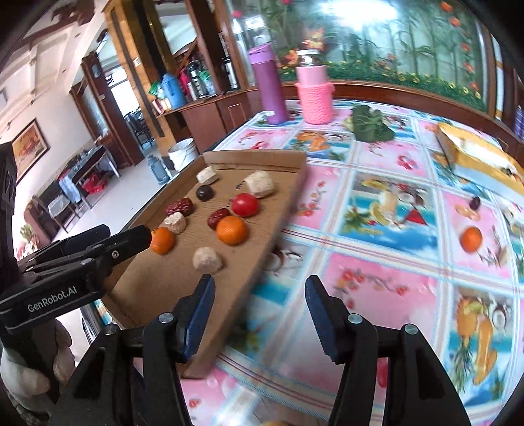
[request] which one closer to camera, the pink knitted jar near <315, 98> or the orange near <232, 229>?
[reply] the orange
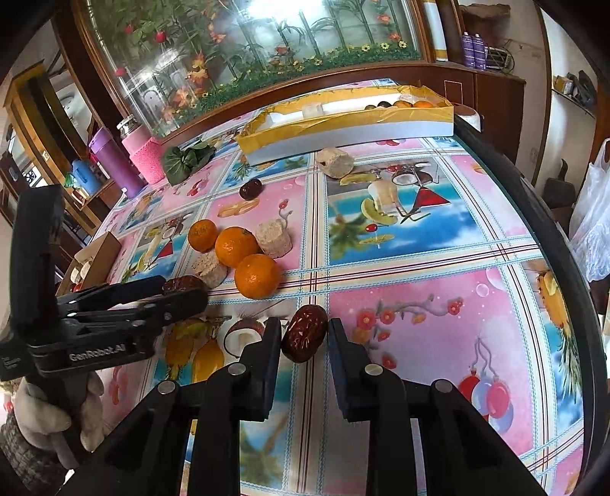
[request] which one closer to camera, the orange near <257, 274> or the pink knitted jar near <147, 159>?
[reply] the orange
